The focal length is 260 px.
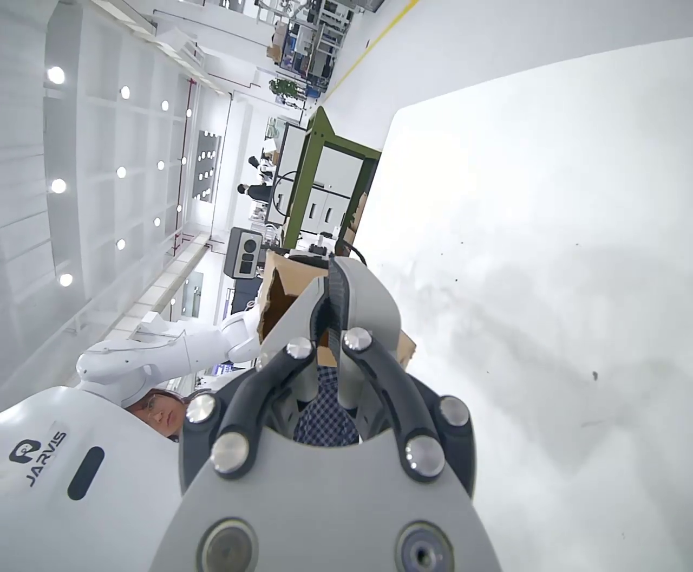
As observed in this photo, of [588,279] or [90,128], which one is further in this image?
[90,128]

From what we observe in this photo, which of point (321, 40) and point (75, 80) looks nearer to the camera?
point (75, 80)

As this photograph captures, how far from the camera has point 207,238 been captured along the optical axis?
6.299m

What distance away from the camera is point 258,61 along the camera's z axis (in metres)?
4.301

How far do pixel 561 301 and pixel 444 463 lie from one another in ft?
0.806

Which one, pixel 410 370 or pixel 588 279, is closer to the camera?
pixel 588 279

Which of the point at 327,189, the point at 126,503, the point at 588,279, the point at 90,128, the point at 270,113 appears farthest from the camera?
the point at 270,113

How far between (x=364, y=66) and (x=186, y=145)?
486.7 cm

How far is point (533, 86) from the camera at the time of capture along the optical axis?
27.6 centimetres

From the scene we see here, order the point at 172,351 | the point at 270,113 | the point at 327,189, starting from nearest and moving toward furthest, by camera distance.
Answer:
the point at 172,351
the point at 327,189
the point at 270,113

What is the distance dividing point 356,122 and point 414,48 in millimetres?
1080

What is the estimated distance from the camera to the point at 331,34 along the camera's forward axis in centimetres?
390.7

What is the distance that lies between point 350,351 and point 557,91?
1.172 feet

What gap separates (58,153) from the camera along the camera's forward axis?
10.488 feet

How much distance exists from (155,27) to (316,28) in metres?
2.620

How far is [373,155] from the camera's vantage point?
927 mm

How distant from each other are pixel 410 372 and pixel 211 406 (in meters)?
0.393

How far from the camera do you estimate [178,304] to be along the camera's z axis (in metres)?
5.681

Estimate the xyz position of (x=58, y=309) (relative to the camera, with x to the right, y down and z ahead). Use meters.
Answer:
(-4.231, 0.548, 3.632)

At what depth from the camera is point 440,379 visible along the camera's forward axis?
34.6 centimetres

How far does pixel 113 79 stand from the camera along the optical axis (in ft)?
12.171

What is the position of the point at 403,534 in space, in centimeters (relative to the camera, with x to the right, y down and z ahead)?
(1.3, 4.9, 4.4)

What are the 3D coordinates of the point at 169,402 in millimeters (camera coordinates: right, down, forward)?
(-561, 431, 830)
